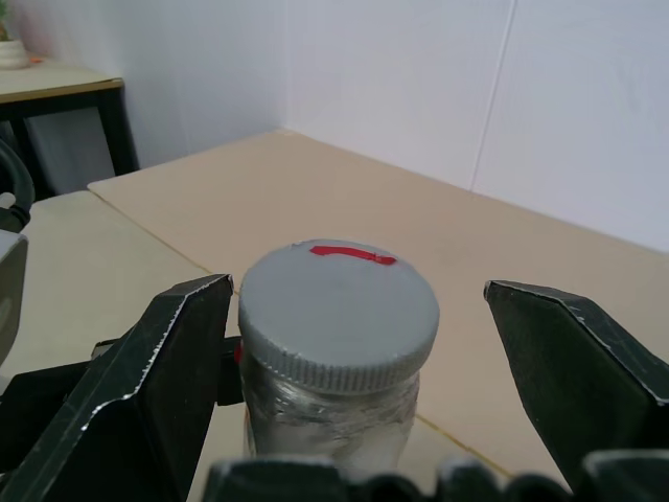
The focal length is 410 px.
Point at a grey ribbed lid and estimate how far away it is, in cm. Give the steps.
Location: (337, 310)
Edges: (239, 316), (438, 316)
Size in the image = 438 - 239 = 199 px
Physical size: about 4.2 cm
Distance from the camera = focal length * physical size / size in the image = 410 * 4.2 / 199 = 8.7 cm
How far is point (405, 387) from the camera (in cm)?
8.2
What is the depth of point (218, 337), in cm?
8.3
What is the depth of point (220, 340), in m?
0.085
